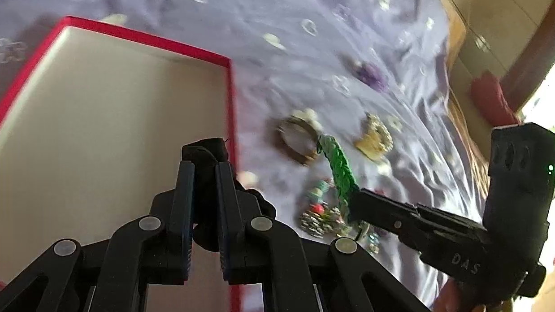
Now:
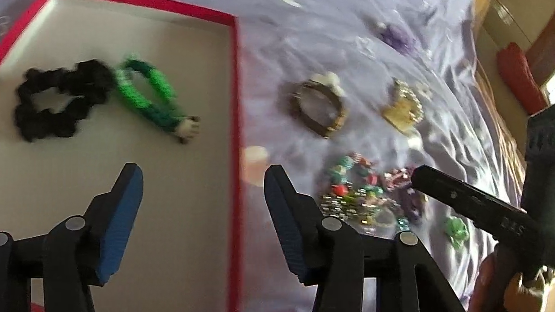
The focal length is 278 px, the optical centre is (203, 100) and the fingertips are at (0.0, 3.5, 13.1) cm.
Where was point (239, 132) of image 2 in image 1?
[235, 160]
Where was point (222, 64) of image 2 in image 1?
[218, 100]
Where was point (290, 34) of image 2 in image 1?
[274, 74]
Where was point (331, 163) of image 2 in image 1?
[310, 187]
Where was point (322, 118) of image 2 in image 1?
[302, 149]
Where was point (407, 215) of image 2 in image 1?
[377, 231]
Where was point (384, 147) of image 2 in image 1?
[356, 173]
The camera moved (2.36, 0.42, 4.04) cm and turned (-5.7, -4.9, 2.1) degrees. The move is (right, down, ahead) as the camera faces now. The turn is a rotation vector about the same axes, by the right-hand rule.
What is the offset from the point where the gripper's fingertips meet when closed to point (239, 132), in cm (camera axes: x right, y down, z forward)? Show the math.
In image 1: (235, 160)
Lens distortion: small
Corrected for the turn = (235, 160) rotated by (5.7, 4.9, -2.1) degrees = (260, 131)
Parallax in x = 260 - 239 = 21 px
Pixels from centre = 260 - 203 = 57 px
Depth = (focal length * move right - pixels from centre * move ahead) / parallax = (278 * 2.36 - 57 * 4.04) / 21 = (656.08 - 230.28) / 21 = 425.8 / 21 = 20.3 cm
Right of the camera = (x - centre x) * depth / focal length = (239 - 203) * 20.3 / 278 = 2.6 cm
Down from the camera = (y - centre y) * depth / focal length = (132 - 100) * 20.3 / 278 = 2.3 cm
From the fingertips = (right, down, depth) - fingertips = (2.6, 2.3, 20.3) - (0.0, 3.5, 13.1) = (2.6, -1.2, 7.2) cm
If I closed now, would that point be between the fingertips? no
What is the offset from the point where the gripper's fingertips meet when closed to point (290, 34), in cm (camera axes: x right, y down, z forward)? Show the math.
In image 1: (274, 74)
Lens distortion: too large to triangulate
Depth ≈ 32.3 cm
Right of the camera ≈ 10.7 cm
Down from the camera ≈ -8.2 cm
From the fingertips = (right, down, depth) - fingertips = (10.7, -8.2, 32.3) - (0.0, 3.5, 13.1) = (10.7, -11.7, 19.2) cm
If I closed now, would that point be between the fingertips? no
